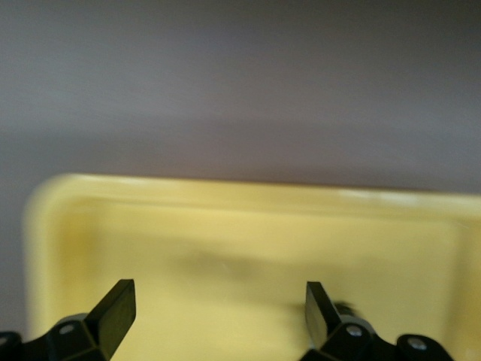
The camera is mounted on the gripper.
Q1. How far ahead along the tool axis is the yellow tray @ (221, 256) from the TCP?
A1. 2.2 inches.

